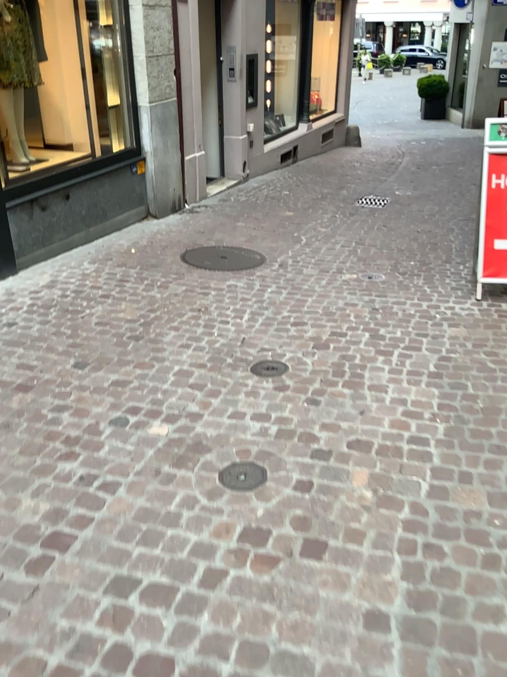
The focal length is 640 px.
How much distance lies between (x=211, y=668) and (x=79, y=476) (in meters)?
1.02

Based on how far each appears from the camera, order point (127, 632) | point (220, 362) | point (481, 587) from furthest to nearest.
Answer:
point (220, 362) > point (481, 587) > point (127, 632)

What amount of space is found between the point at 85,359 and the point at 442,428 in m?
1.86

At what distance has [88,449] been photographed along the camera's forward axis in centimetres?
265

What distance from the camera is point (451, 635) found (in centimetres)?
179

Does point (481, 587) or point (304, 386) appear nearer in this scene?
point (481, 587)

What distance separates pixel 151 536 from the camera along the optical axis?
85.8 inches

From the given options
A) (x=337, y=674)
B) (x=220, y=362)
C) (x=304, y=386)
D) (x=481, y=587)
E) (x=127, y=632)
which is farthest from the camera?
(x=220, y=362)

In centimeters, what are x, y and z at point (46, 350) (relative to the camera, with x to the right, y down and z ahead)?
(-114, 6, 351)

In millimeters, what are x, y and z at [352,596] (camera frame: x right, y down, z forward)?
(296, 770, 1921)

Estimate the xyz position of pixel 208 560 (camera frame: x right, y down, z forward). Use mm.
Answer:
(-145, 715, 2073)

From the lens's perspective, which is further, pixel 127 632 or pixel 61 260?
pixel 61 260

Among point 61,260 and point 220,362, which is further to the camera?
point 61,260

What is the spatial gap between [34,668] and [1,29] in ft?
13.8

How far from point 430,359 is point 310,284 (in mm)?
1426

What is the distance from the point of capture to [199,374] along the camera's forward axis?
330cm

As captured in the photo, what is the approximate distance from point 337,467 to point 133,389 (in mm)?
1134

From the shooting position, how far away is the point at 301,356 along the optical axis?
3479 mm

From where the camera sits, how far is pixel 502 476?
7.97ft

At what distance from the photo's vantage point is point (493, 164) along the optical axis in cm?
424

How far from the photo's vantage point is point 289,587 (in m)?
1.96

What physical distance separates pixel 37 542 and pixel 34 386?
1.15 meters

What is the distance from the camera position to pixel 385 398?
3020 millimetres
